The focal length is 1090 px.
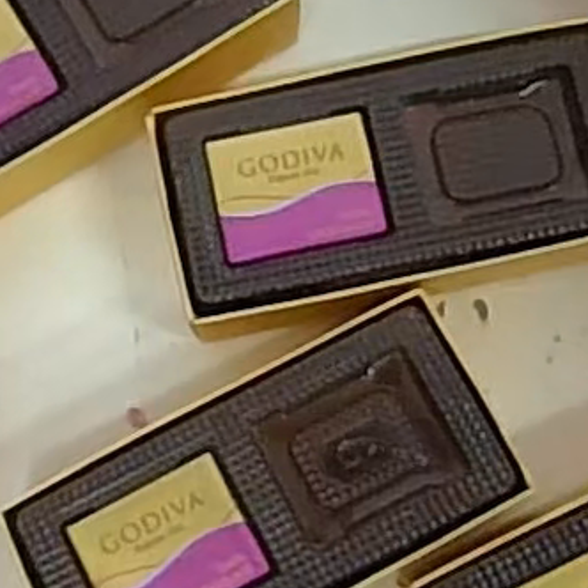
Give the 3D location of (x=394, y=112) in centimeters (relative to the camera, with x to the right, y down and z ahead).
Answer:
(2.4, -4.4, 27.1)

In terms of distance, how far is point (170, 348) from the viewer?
0.956 ft

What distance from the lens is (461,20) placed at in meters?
0.302

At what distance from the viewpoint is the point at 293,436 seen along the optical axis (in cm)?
26.2

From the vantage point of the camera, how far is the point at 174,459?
25.6 cm

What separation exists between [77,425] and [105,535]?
1.67 inches

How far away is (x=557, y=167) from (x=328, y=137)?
0.187 ft

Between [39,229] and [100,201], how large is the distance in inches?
0.72

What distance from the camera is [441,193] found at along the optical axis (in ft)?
0.894

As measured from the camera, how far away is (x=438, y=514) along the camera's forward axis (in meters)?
0.252

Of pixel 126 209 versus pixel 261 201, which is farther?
pixel 126 209

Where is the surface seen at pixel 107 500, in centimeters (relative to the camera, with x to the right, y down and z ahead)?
(-4.4, 4.9, 25.5)

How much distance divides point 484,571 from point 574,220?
87 mm

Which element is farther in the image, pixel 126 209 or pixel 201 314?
pixel 126 209

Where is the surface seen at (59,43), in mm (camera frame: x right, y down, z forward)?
(-60, -64, 277)

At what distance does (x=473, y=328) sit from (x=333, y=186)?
57mm

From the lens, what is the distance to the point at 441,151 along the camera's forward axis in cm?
27.5

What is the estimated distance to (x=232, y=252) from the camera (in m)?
0.264

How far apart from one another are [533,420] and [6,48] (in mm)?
165

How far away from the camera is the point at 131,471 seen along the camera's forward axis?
0.256m

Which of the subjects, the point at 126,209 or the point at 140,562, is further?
the point at 126,209
